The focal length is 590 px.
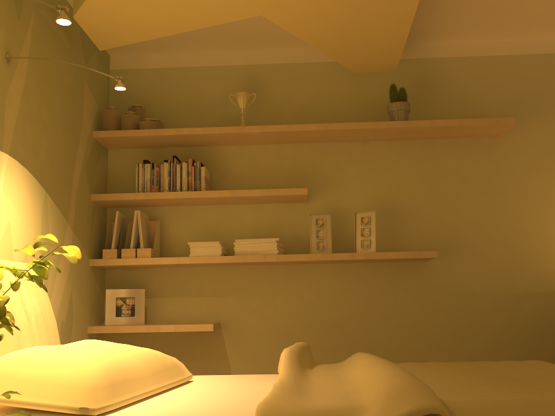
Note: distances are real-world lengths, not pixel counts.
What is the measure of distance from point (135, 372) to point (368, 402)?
2.71ft

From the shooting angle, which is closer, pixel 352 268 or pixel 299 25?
pixel 299 25

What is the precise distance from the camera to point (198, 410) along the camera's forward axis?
5.70ft

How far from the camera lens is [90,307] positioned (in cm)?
353

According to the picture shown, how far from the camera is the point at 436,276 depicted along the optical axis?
374cm

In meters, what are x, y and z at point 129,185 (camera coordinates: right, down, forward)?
(-0.98, -0.15, 3.91)

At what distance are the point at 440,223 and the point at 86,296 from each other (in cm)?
225

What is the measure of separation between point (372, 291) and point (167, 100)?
1.87 metres

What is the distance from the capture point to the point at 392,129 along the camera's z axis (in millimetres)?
3626

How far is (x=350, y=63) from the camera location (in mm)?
3663

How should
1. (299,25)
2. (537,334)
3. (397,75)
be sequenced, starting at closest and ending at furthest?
(299,25), (537,334), (397,75)

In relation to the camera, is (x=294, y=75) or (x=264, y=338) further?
(x=294, y=75)

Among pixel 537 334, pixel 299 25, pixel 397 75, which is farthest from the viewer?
pixel 397 75

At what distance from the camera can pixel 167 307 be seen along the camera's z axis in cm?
377

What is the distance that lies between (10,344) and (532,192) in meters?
3.15

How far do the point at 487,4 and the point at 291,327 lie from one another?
2283 millimetres

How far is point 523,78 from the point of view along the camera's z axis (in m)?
3.92

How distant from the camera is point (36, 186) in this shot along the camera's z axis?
2.84 m

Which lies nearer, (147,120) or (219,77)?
(147,120)

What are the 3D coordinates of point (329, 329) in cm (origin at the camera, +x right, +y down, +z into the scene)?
(33, 77, 371)

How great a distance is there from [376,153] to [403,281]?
33.5 inches

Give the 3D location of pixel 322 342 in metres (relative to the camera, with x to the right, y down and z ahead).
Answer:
(0.28, 0.85, 3.70)

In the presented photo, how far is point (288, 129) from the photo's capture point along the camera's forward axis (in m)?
3.62
